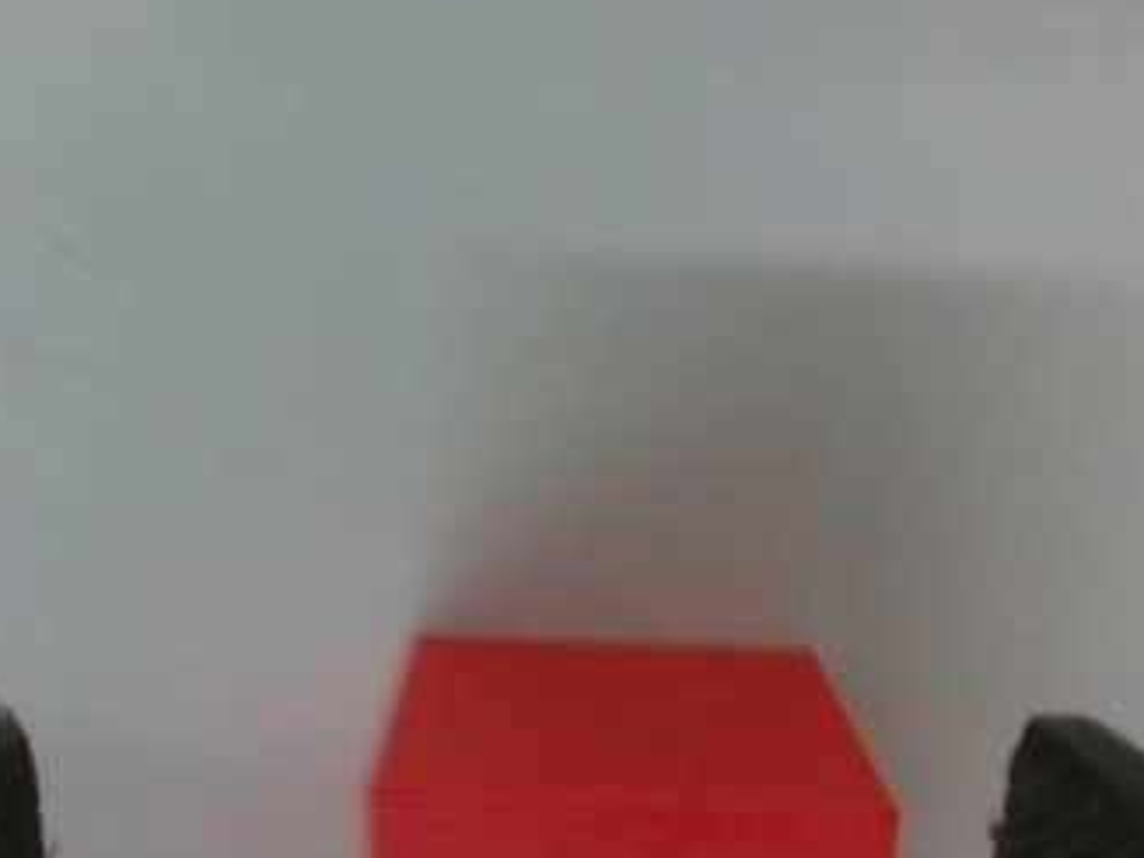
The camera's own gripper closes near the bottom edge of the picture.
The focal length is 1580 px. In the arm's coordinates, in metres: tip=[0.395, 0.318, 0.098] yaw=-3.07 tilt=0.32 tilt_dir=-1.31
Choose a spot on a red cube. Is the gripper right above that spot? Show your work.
Red cube: at (631, 807)
Spot straight below the gripper: (508, 731)
Offset right in the picture ≈ 0.012 m
Offset up in the picture ≈ -0.006 m
Picture right, in the arm's axes = (cos(yaw), sin(yaw)) = (cos(-3.07), sin(-3.07)) = (-0.997, -0.072)
Picture up, in the arm's axes = (-sin(yaw), cos(yaw)) = (0.072, -0.997)
Move = offset right · picture right + offset up · picture up = 0.012 · (-0.997, -0.072) + (-0.006) · (0.072, -0.997) = (-0.012, 0.005) m
Goal = tip + move = (0.395, 0.318) + (-0.012, 0.005) = (0.383, 0.323) m
Distance to move = √((-0.012)² + 0.005²) = 0.013 m
Lined up (within 0.02 m)? 0.013 < 0.02, so yes
